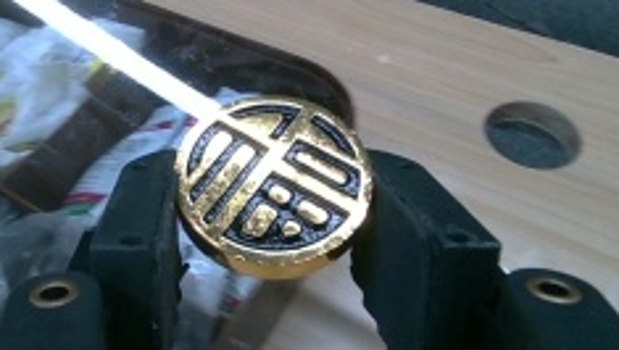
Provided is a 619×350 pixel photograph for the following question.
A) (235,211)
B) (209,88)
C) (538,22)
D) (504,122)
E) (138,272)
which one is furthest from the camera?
(538,22)

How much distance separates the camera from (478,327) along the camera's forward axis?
0.078 meters

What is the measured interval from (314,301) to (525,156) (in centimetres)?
14.5

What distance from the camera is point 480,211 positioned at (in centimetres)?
30.4

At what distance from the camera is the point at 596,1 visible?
4.764 feet

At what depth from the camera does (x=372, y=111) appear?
1.123 ft

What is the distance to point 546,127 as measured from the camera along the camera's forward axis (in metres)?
0.346

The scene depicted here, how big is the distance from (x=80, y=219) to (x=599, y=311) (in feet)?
0.658

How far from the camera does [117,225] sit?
2.90 inches

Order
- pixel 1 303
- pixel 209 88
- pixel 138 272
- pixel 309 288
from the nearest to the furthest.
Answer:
1. pixel 138 272
2. pixel 1 303
3. pixel 309 288
4. pixel 209 88

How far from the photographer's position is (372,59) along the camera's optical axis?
0.369 meters

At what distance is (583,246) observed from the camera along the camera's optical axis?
0.295 meters

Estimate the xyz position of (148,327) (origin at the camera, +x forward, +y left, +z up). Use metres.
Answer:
(0.071, 0.020, -0.019)

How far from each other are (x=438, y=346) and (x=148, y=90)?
254 mm

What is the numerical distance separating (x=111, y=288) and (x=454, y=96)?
0.309m

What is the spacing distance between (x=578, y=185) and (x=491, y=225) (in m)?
0.054

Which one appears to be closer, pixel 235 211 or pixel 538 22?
pixel 235 211

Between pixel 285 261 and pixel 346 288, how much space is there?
193mm

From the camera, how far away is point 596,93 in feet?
1.173

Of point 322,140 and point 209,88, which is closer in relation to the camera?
point 322,140

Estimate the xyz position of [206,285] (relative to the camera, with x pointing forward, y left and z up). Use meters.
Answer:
(0.221, 0.040, -0.043)

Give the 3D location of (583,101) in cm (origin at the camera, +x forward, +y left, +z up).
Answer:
(35.3, -15.4, 4.3)

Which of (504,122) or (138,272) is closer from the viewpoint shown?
(138,272)
